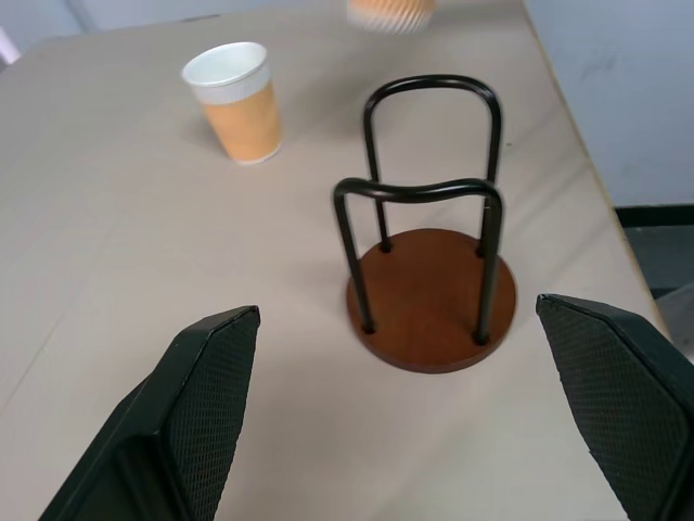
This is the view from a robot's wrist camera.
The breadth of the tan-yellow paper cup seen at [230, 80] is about 6.0 cm.
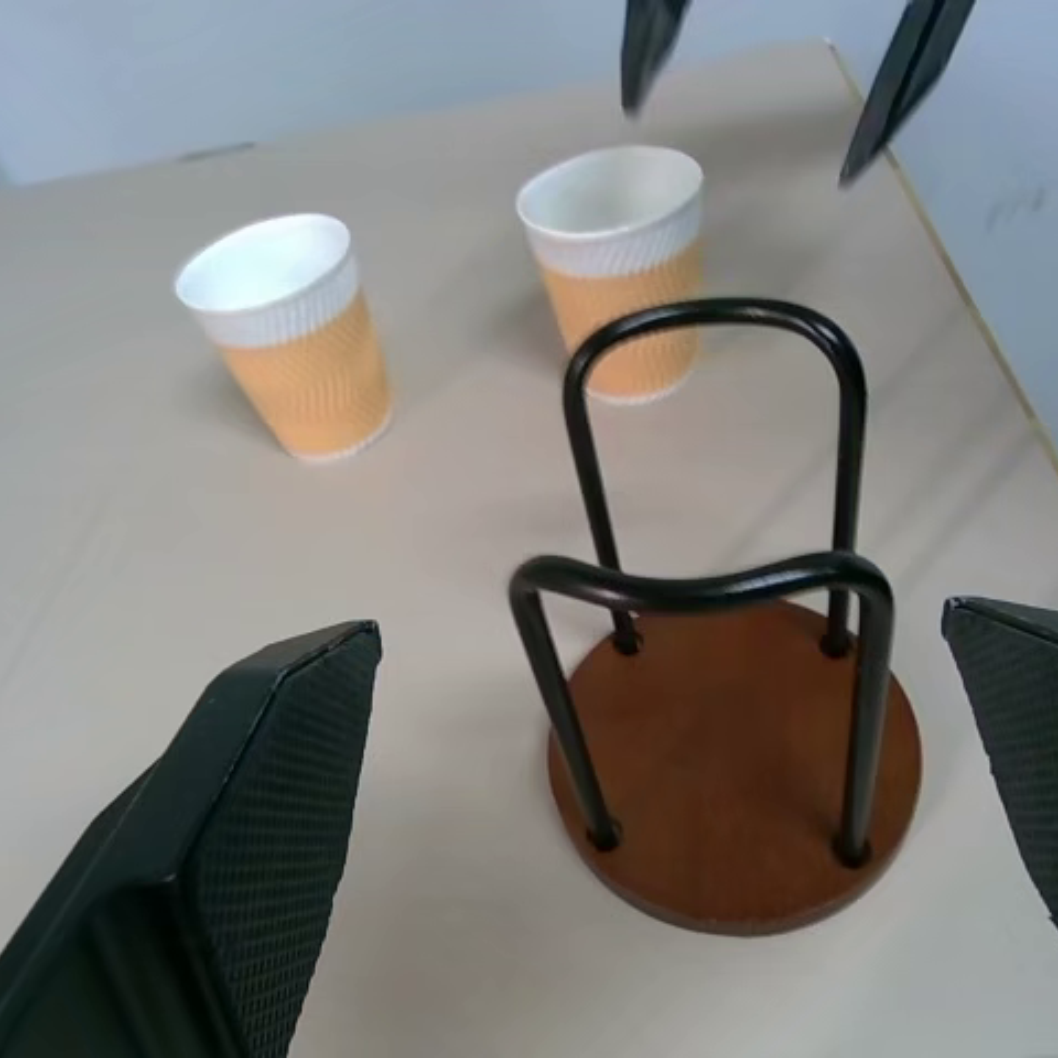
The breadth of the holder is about 7.0 cm.
